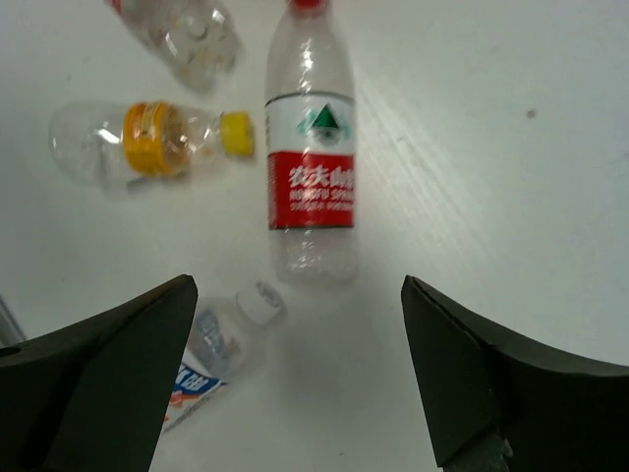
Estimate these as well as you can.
* **red-label bottle pixel:** (311, 167)
* **the surface at (293, 400) depth (from camera):** 32.8 cm
* **yellow-label bottle position in the image:** (147, 143)
* **the surface at (442, 217) observed depth:** 29.9 cm
